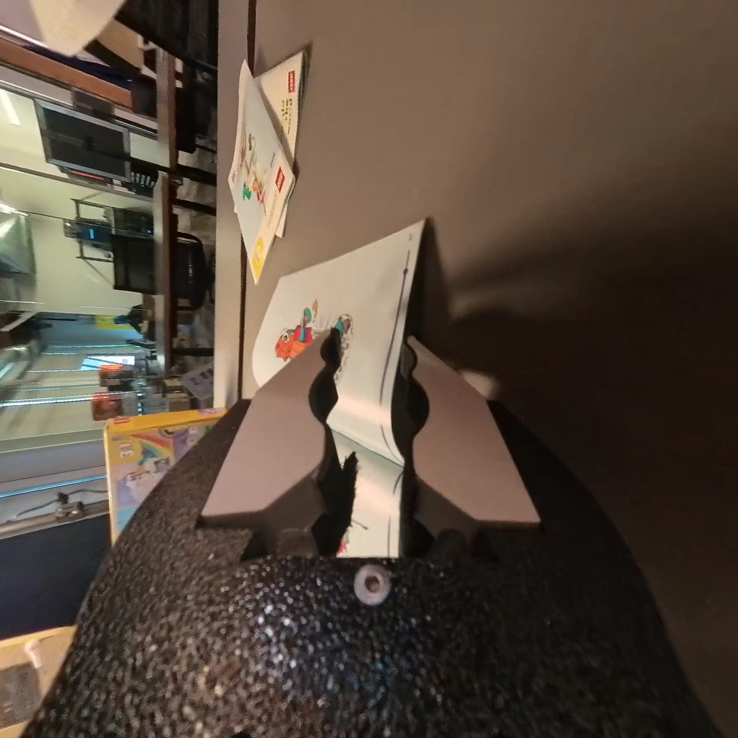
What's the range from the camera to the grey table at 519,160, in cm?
10.7 centimeters from the camera.
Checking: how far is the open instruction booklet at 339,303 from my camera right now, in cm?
It's about 18.2 centimeters away.
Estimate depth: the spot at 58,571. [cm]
118.3 centimeters from the camera.
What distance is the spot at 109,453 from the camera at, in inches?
I'd estimate 14.9 inches.
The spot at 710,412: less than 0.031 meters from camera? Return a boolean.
false
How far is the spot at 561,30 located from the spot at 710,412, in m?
roughly 0.119 meters
